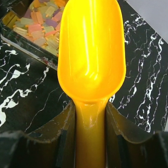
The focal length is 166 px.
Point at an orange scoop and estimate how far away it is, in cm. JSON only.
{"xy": [92, 47], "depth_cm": 16.3}
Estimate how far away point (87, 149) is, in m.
0.120
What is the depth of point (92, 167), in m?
0.118
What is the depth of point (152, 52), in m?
0.577
